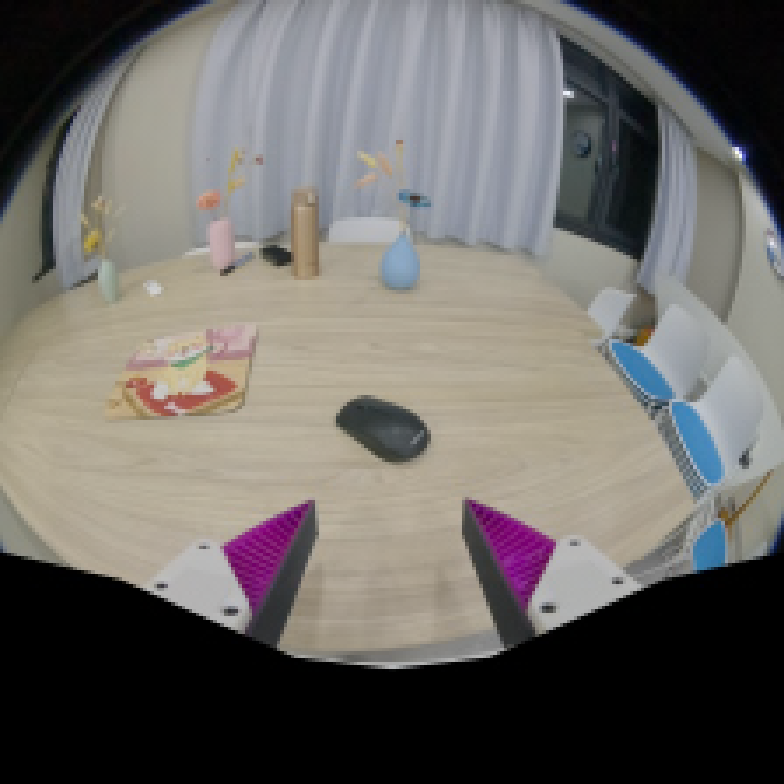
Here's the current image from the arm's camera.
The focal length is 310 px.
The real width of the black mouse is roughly 53 millimetres.
